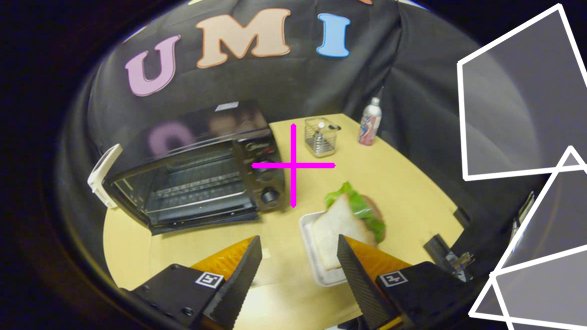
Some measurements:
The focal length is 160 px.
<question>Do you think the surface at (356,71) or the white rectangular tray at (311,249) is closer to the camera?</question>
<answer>the white rectangular tray at (311,249)</answer>
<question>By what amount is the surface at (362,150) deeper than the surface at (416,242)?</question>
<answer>about 11.3 in</answer>
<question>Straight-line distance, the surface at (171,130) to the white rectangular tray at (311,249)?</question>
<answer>about 14.6 in</answer>
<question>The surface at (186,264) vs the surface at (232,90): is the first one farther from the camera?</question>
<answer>no</answer>
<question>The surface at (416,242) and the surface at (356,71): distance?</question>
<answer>about 32.5 in</answer>
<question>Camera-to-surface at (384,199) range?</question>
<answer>about 14.1 in</answer>
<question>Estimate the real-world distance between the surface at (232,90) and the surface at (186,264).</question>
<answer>about 26.7 in</answer>
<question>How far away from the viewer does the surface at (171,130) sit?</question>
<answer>about 10.1 in</answer>
